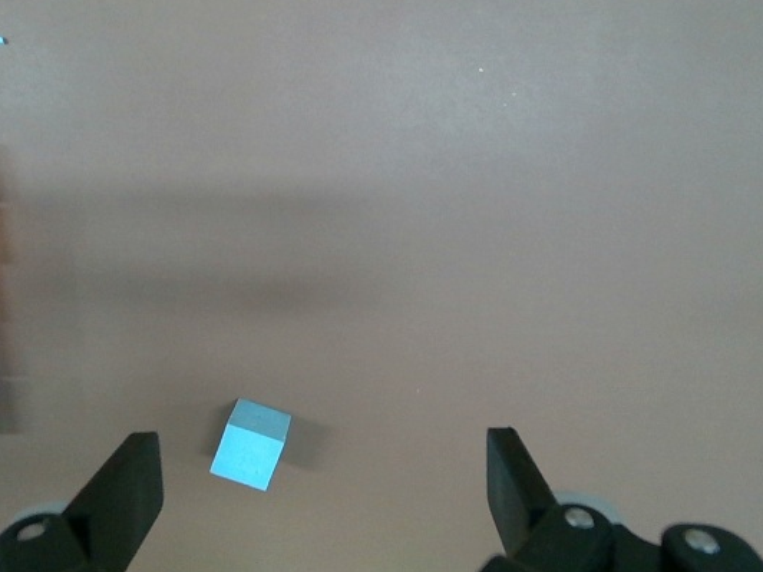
**how wide the light-blue cube at pixel [254, 436] is? (in centimeters)**
6.1cm

